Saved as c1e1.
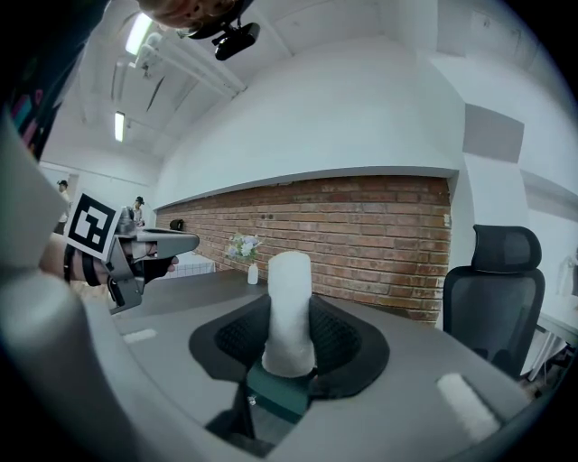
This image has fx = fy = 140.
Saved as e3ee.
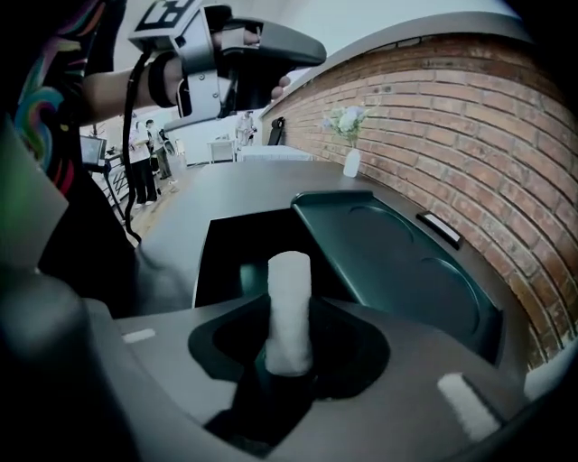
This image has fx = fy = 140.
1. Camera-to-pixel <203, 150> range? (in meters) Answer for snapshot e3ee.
3.254 metres
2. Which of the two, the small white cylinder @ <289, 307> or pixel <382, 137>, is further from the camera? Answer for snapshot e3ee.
pixel <382, 137>
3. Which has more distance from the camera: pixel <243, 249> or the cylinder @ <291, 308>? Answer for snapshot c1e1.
pixel <243, 249>
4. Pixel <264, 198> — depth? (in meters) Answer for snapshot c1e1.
0.969 metres
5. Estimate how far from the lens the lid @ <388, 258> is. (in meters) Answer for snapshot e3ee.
0.104 metres
